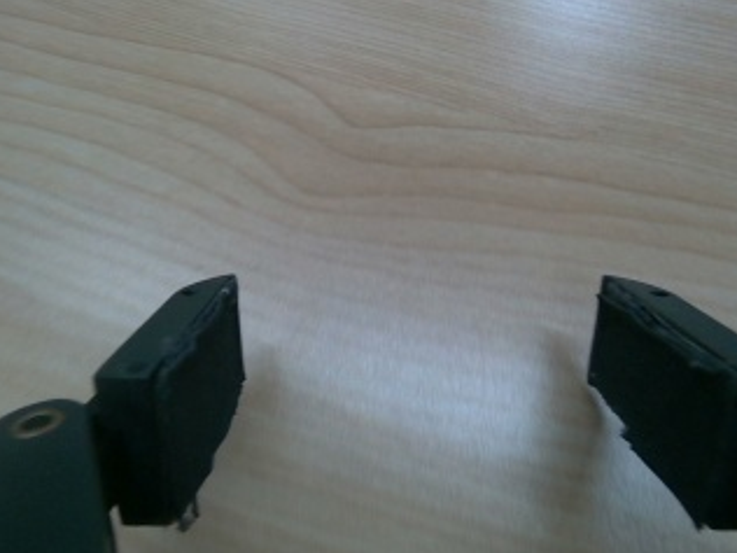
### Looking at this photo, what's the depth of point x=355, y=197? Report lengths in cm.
13.0 cm

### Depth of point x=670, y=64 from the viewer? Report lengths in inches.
5.9 in

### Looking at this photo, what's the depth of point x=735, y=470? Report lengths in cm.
6.4 cm

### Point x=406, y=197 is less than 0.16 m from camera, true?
yes

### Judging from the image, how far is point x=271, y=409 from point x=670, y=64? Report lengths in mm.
149 mm

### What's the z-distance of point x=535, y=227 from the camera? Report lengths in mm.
126 mm

